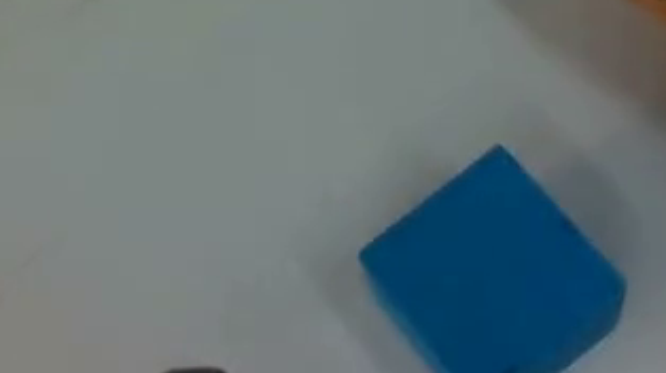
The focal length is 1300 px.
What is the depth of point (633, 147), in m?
0.384
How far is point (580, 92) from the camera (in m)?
0.395
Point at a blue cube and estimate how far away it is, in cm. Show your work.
Pixel: (493, 289)
Edges: (414, 347), (573, 220)
Apparent size = sqrt((573 - 414)^2 + (347 - 220)^2) = 203 px
Physical size ≈ 5.1 cm
Distance = focal length * physical size / apparent size = 1300 * 5.1 / 203 = 32.7 cm
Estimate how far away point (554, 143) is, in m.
0.390
